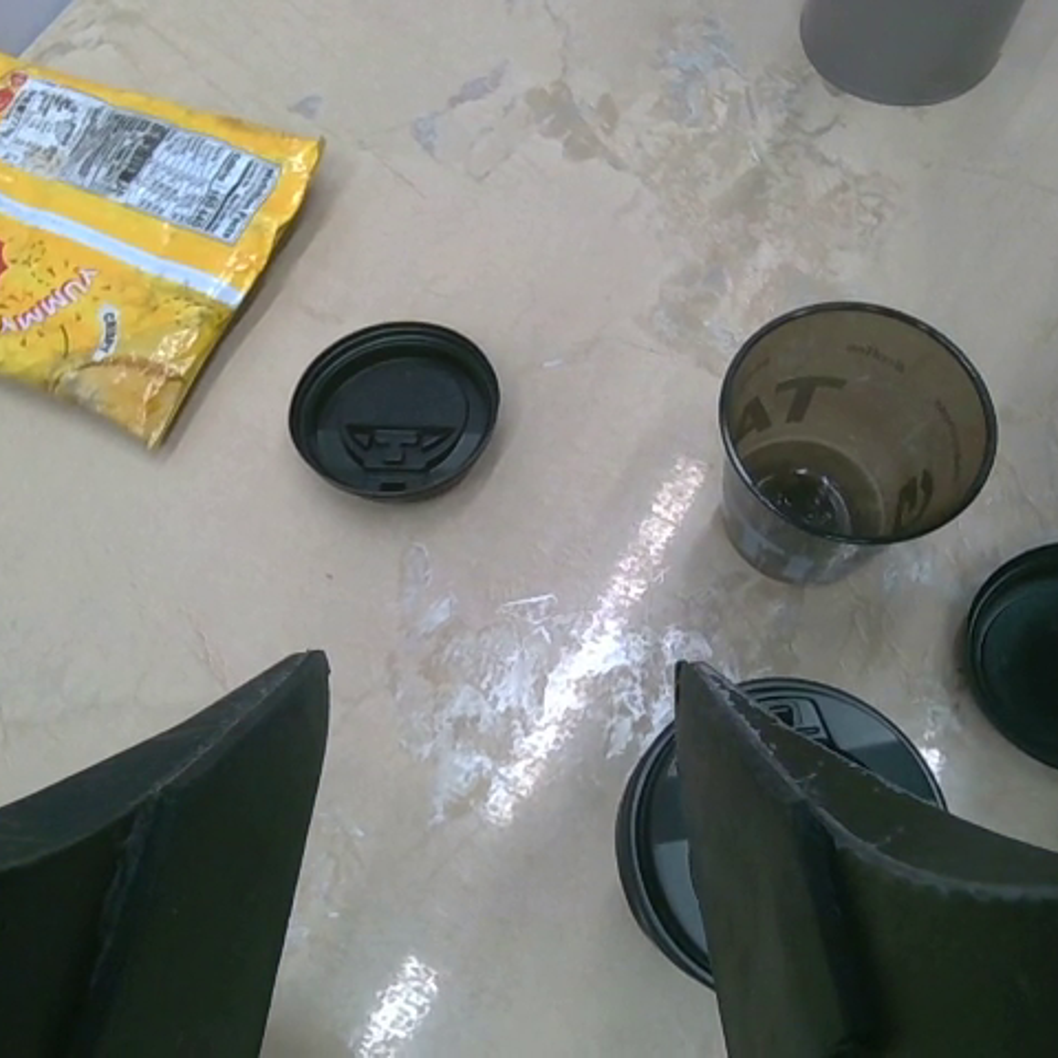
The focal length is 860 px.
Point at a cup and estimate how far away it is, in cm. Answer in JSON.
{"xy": [856, 419], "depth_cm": 34.0}
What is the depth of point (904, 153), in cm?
43.2
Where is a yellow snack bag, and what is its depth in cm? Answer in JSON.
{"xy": [73, 232], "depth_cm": 41.0}
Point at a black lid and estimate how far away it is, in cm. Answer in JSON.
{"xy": [395, 402], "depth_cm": 39.1}
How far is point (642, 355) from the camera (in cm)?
40.0
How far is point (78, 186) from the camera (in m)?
0.42
